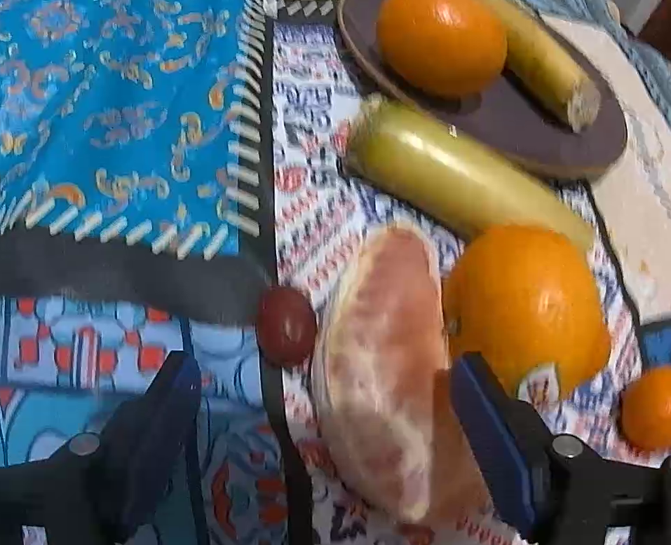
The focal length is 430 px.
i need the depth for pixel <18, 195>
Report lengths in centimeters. Maybe 13.1 centimeters.
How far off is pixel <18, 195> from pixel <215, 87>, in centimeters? roughly 9.8 centimeters
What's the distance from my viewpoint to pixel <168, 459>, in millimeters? Somewhere near 85 millimeters.
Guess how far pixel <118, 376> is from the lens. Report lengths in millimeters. Looks like 117 millimeters.
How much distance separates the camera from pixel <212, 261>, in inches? Depth: 6.0 inches.
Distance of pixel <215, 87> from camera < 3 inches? no
